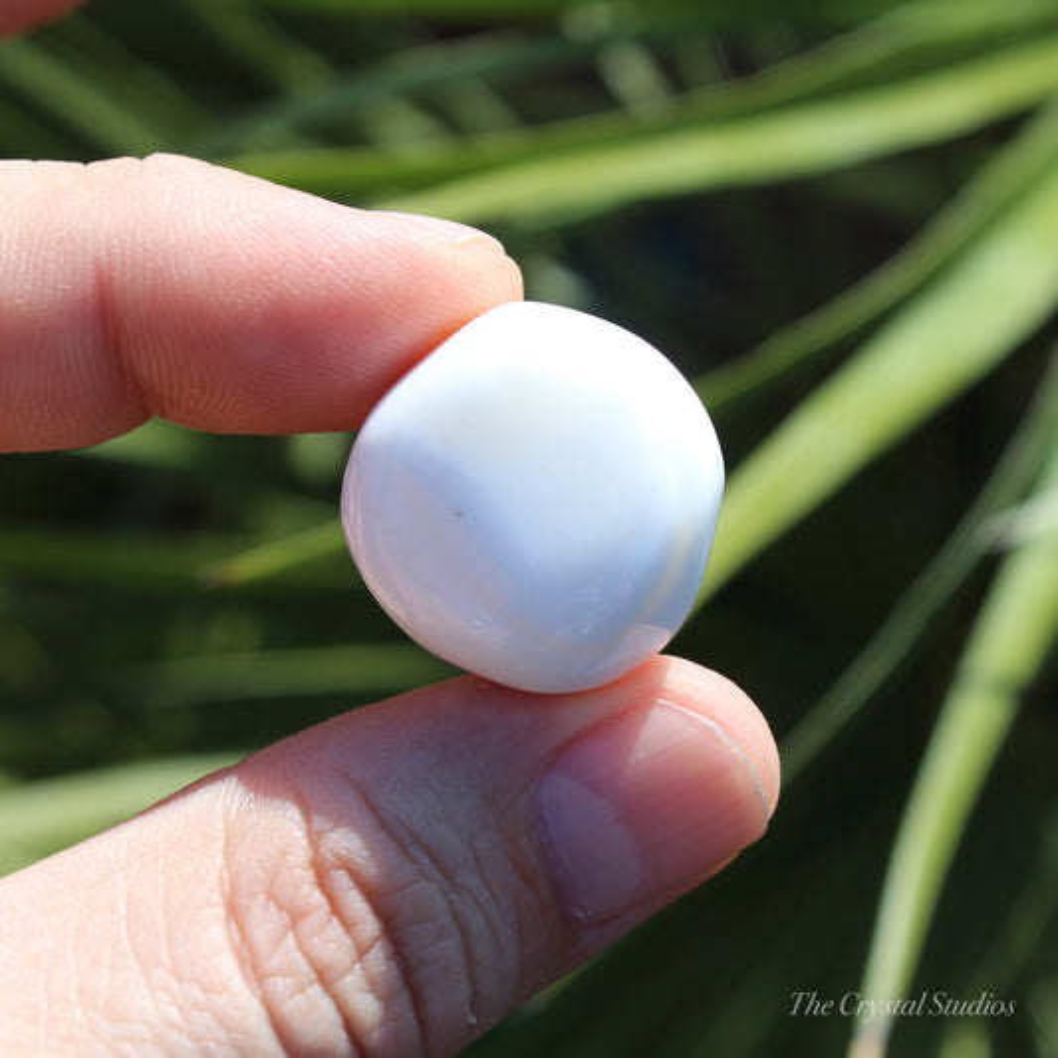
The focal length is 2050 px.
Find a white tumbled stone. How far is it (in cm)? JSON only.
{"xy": [536, 501], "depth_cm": 12.8}
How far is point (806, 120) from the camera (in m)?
0.18
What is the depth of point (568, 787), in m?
0.14
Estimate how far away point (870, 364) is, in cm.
16.2
